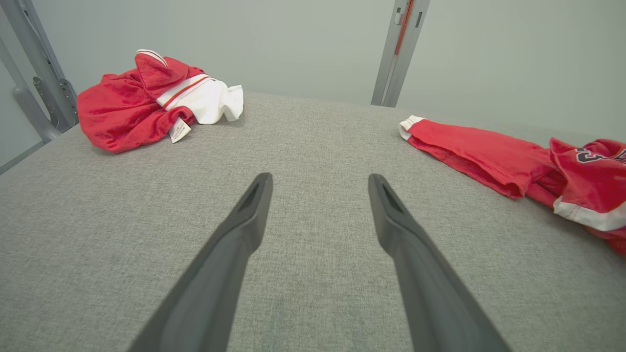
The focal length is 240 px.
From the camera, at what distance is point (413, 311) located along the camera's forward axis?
6.3 centimetres

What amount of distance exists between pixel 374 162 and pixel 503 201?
135 millimetres

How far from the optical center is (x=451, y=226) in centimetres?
21.0

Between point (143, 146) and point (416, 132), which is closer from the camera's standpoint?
point (143, 146)

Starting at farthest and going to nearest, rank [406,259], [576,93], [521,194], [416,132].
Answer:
1. [576,93]
2. [416,132]
3. [521,194]
4. [406,259]

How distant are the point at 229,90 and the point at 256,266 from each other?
0.294 meters

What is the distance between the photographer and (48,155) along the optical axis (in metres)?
0.254

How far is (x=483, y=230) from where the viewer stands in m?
0.210

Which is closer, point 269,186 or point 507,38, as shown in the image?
point 269,186

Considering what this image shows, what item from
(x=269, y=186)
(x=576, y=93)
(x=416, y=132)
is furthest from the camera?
(x=576, y=93)

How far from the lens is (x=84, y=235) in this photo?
179 mm

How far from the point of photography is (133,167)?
0.239 meters

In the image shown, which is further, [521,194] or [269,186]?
[521,194]

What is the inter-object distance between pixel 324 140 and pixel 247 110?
0.432 ft

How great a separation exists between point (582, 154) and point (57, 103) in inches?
45.77

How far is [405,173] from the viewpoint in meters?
0.260

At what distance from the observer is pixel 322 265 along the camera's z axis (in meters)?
0.176

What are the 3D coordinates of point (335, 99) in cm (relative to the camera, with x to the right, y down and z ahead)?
(6.9, -21.3, 73.7)

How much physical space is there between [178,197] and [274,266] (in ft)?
0.366

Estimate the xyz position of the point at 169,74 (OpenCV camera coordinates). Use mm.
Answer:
(-172, -113, 282)

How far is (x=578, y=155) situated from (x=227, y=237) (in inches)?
12.17

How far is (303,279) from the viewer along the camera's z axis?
6.59 inches

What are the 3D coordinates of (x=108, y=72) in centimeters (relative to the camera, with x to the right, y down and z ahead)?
(-62.4, -29.5, 70.6)
